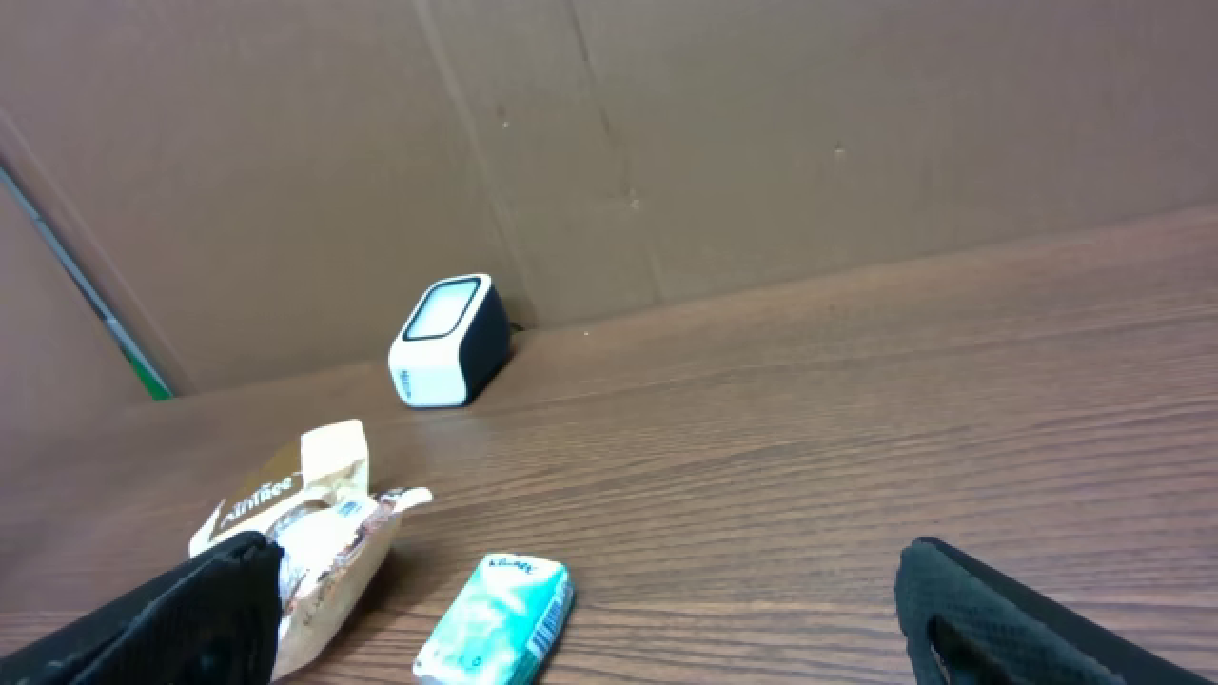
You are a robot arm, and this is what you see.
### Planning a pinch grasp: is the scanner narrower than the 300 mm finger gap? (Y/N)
Y

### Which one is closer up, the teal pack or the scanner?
the teal pack

